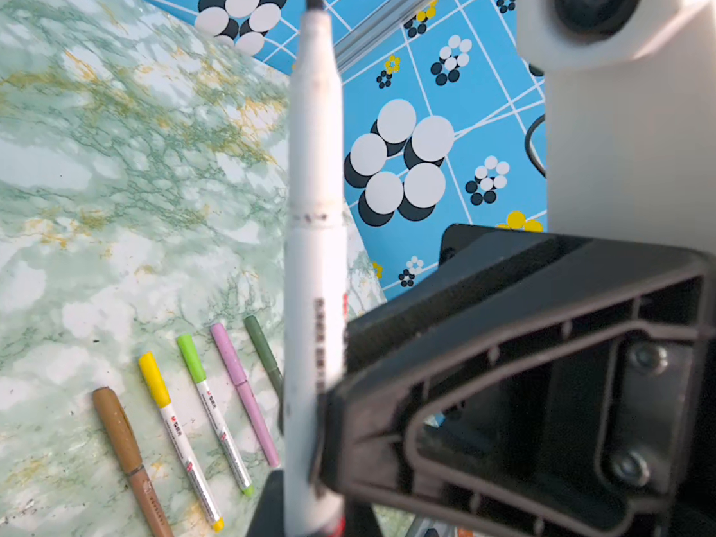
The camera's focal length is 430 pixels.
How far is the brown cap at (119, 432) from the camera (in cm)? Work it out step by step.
Actual size ≈ 5.8 cm
Opposite edges: (100, 388), (135, 468)
Size in the image = sqrt((135 - 100)^2 + (468 - 388)^2) = 87 px
Depth = focal length * actual size / size in the image = 430 * 5.8 / 87 = 28.7 cm
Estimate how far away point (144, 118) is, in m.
0.461
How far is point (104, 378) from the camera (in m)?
0.319
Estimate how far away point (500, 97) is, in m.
0.736
